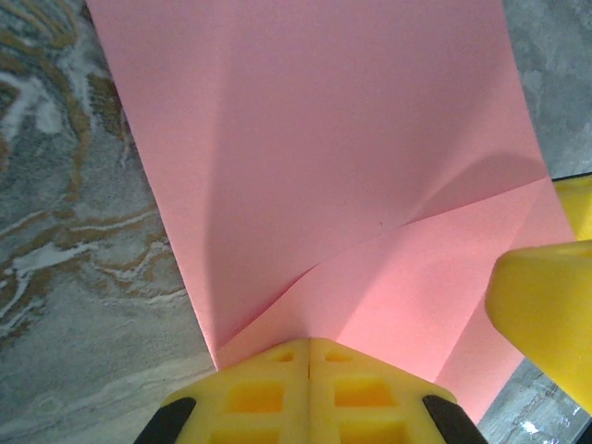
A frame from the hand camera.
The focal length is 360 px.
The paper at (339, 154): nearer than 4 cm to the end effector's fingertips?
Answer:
No
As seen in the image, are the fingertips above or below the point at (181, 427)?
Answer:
Above
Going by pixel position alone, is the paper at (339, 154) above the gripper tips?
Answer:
Yes
